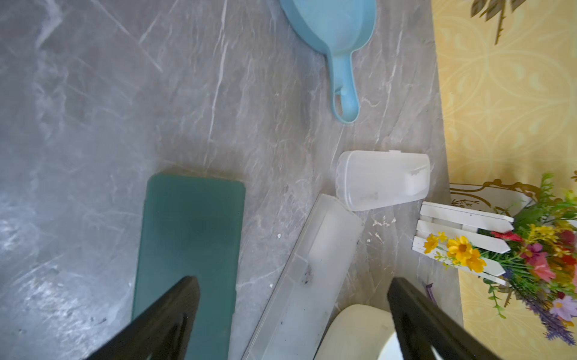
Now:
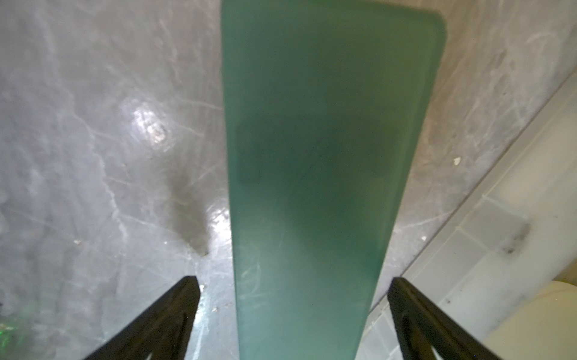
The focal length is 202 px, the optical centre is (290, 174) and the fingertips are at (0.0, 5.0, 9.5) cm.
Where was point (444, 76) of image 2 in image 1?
[262, 196]
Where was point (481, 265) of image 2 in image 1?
[293, 292]
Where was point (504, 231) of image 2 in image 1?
[300, 270]
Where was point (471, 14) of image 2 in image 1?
[269, 173]
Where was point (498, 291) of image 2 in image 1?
[309, 310]
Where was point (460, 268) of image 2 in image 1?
[285, 298]
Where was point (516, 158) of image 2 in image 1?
[305, 232]
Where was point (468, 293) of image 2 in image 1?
[292, 313]
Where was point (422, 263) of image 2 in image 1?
[271, 303]
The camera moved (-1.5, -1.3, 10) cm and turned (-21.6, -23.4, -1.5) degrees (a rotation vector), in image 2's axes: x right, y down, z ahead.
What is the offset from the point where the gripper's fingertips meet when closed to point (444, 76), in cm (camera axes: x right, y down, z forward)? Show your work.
Match in image 1: (262, 196)
Lens distortion: small
With the camera's turn undone = (262, 196) rotated by (21.6, 23.4, 1.5) degrees = (348, 117)
Shift in x = 348 - 444 = -96 px
Pixels from centre = 348 - 290 = 58 px
Depth = (focal length * move right - pixels from centre * move ahead) / shift = (202 * (-1.5) - 58 * 10) / (-96) = (-303 - 580) / (-96) = -883 / (-96) = 9.2 cm
Right of the camera: about 7.0 cm
Down from the camera: about -4.2 cm
From the fingertips = (right, down, depth) - fingertips = (7.0, -4.2, 9.2) - (0.0, 5.0, 9.5) = (7.0, -9.2, -0.3) cm
Between the fingers? no
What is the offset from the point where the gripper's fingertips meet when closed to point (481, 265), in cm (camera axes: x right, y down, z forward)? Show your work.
Match in image 1: (293, 292)
Lens distortion: small
With the camera's turn undone = (293, 292) rotated by (21.6, 23.4, 1.5) degrees = (373, 211)
Shift in x = 373 - 481 = -108 px
Pixels from centre = 373 - 290 = 83 px
Depth = (focal length * move right - pixels from centre * move ahead) / shift = (202 * (-1.5) - 83 * 10) / (-108) = (-303 - 830) / (-108) = -1133 / (-108) = 10.5 cm
Right of the camera: about 10.0 cm
Down from the camera: about 4.4 cm
From the fingertips = (right, down, depth) - fingertips = (10.0, 4.4, 10.5) - (0.0, 5.0, 9.5) = (10.0, -0.6, 1.0) cm
Between the fingers? no
